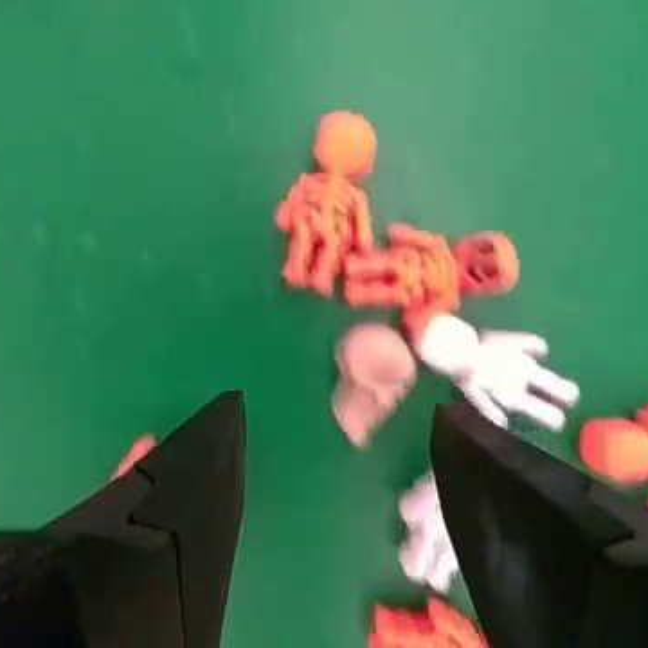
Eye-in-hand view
In the gripper frame, the vertical correction needed to align with the small cream skull-shaped trinket is 0.006 m up.
Seen from the wrist camera, the small cream skull-shaped trinket is offset from the fingertips by 0.006 m to the right.
Only counting the approach direction, the small cream skull-shaped trinket is forward of the fingertip plane by 0.019 m.
